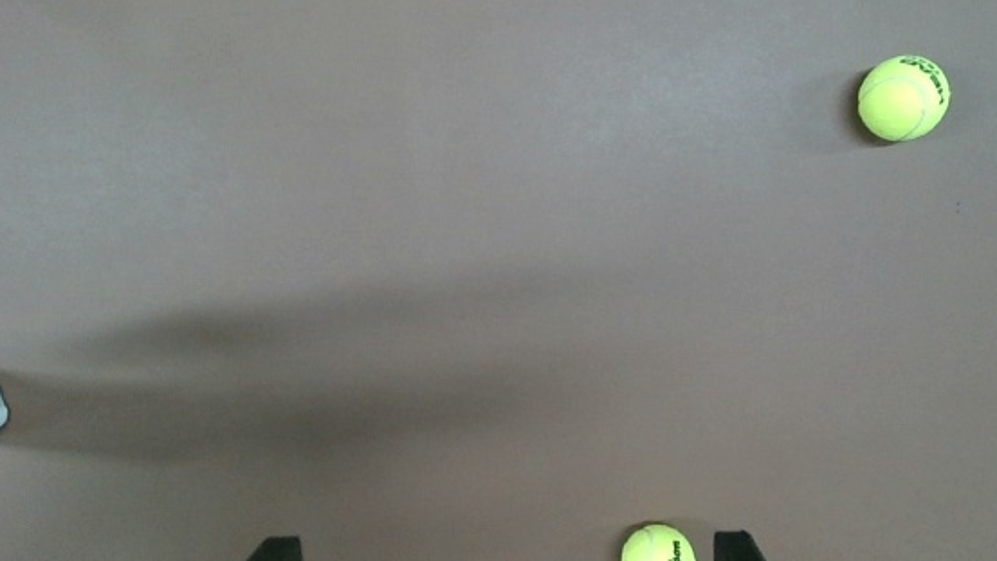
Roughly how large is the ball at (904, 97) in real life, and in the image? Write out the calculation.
Actual span ≈ 6.3 cm
Edges: (904, 56), (904, 139)
Span in pixels = 139 − 56 = 83 px
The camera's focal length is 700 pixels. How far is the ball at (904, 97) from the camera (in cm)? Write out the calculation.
Distance = focal length × actual span / span in pixels = 700 × 6.3 / 83 = 53.1 cm
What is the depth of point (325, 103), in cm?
60.6
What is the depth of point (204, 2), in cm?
59.4
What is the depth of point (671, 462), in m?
0.654
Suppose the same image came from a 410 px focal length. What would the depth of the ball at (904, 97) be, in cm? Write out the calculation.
Distance = focal length × actual span / span in pixels = 410 × 6.3 / 83 = 31.1 cm
